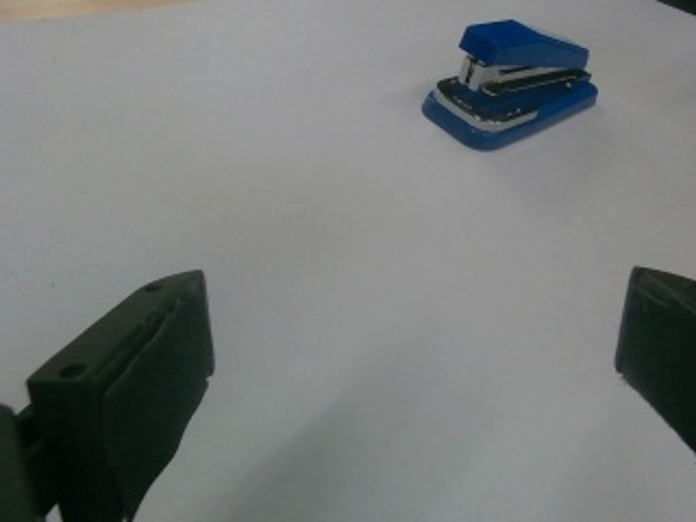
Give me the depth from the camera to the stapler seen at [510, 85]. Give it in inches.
Approx. 10.8 in.

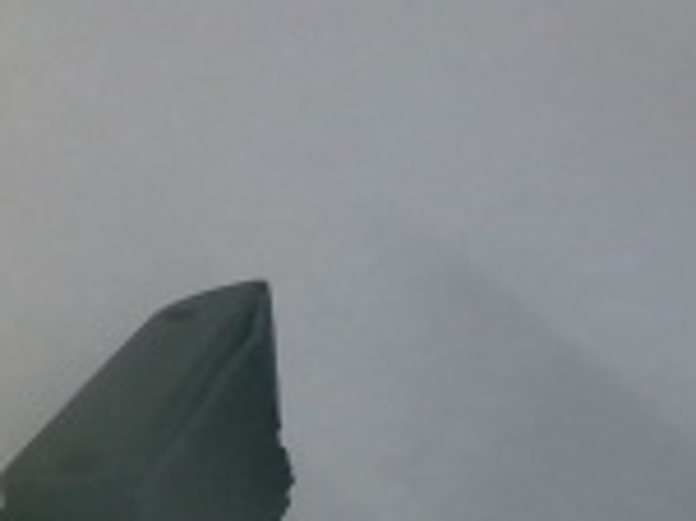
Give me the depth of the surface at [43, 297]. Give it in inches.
Approx. 5.9 in.

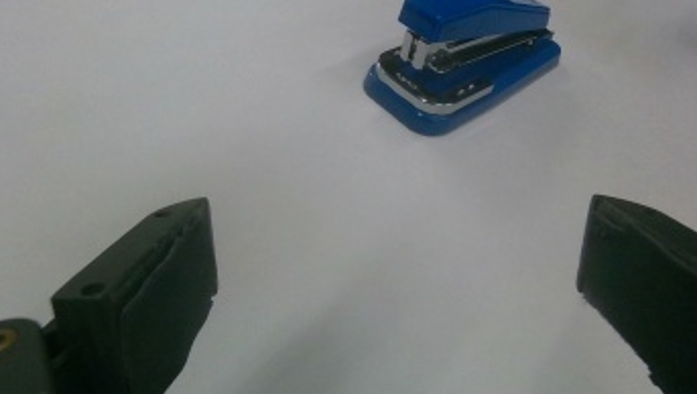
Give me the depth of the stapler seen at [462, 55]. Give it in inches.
Approx. 9.0 in.

